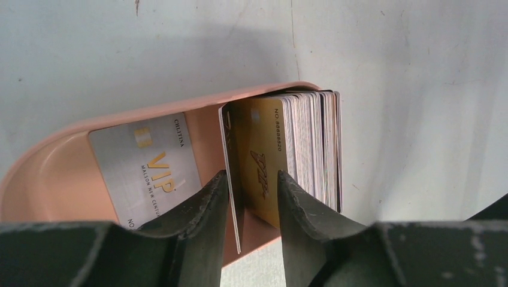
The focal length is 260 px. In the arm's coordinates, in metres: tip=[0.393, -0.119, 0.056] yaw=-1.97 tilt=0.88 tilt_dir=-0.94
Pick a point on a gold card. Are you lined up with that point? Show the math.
Gold card: pixel (261, 150)
Where the gripper would land, going straight down: (220, 160)
Offset right in the image ≈ 0.013 m
Offset up in the image ≈ 0.011 m
Image right, in the arm's axes = (cos(yaw), sin(yaw)) = (cos(-1.97), sin(-1.97)) = (-0.389, -0.921)
Image up, in the arm's axes = (-sin(yaw), cos(yaw)) = (0.921, -0.389)
Move = offset right × image right + offset up × image up = 0.013 × (-0.389, -0.921) + 0.011 × (0.921, -0.389) = (0.005, -0.016) m
New position = tip + move = (0.393, -0.119) + (0.005, -0.016) = (0.398, -0.135) m
Distance to move = √(0.005² + (-0.016)²) = 0.017 m
Lined up (within 0.02 m)? 0.017 < 0.02, so yes
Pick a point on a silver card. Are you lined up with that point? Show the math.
Silver card: pixel (143, 167)
Where the gripper would land, going straight down: (220, 160)
Offset right in the image ≈ -0.053 m
Offset up in the image ≈ 0.002 m
Image right, in the arm's axes = (cos(yaw), sin(yaw)) = (cos(-1.97), sin(-1.97)) = (-0.389, -0.921)
Image up, in the arm's axes = (-sin(yaw), cos(yaw)) = (0.921, -0.389)
Move = offset right × image right + offset up × image up = -0.053 × (-0.389, -0.921) + 0.002 × (0.921, -0.389) = (0.022, 0.048) m
New position = tip + move = (0.393, -0.119) + (0.022, 0.048) = (0.415, -0.071) m
Distance to move = √(0.022² + 0.048²) = 0.053 m
Lined up (within 0.02 m)? 0.053 ≥ 0.02, so no
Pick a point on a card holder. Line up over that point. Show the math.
Card holder: pixel (54, 155)
Where the gripper would land, going straight down: (220, 160)
Offset right in the image ≈ -0.095 m
Offset up in the image ≈ 0.014 m
Image right, in the arm's axes = (cos(yaw), sin(yaw)) = (cos(-1.97), sin(-1.97)) = (-0.389, -0.921)
Image up, in the arm's axes = (-sin(yaw), cos(yaw)) = (0.921, -0.389)
Move = offset right × image right + offset up × image up = -0.095 × (-0.389, -0.921) + 0.014 × (0.921, -0.389) = (0.050, 0.082) m
New position = tip + move = (0.393, -0.119) + (0.050, 0.082) = (0.443, -0.037) m
Distance to move = √(0.050² + 0.082²) = 0.096 m
Lined up before moving (within 0.02 m)? 0.096 ≥ 0.02, so no
